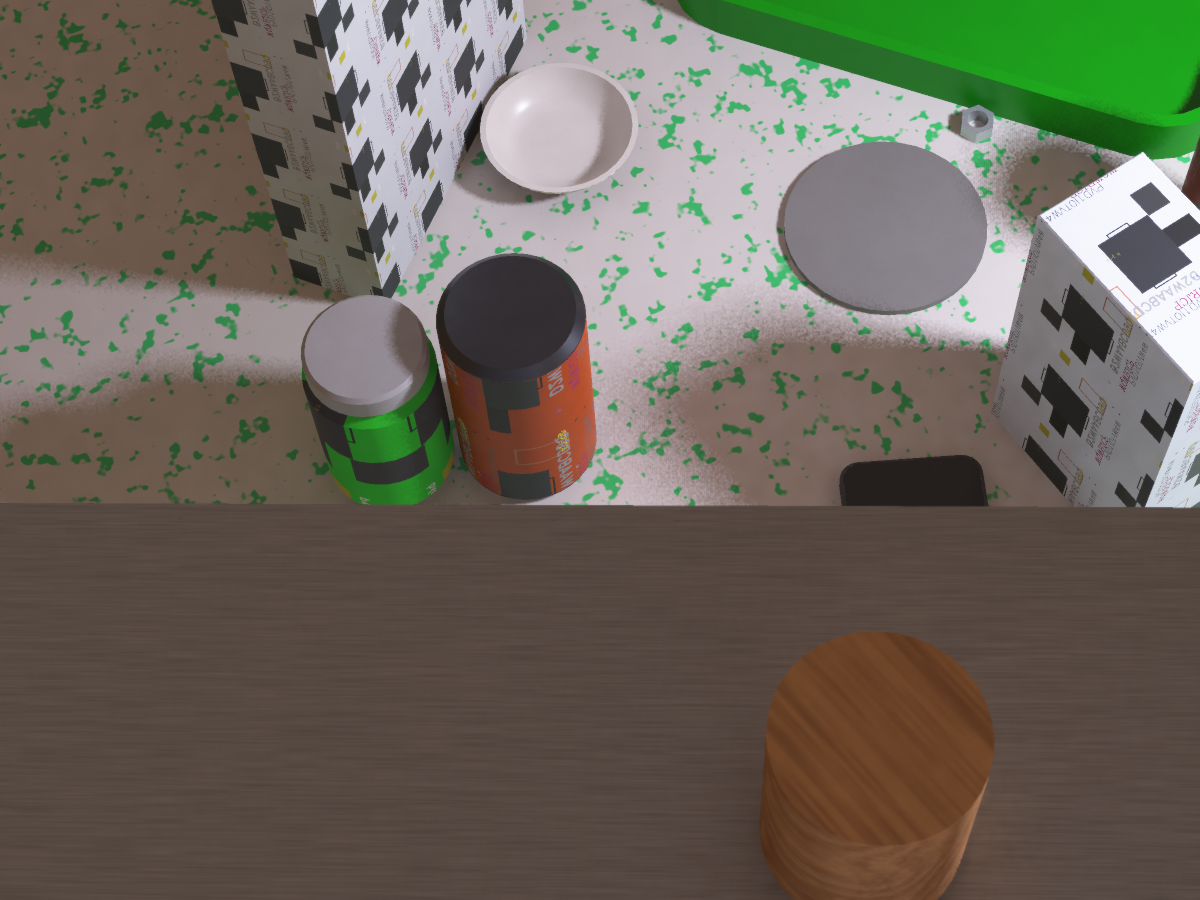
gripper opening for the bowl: 8 centimetres.
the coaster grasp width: 10 centimetres.
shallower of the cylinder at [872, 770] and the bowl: The cylinder.
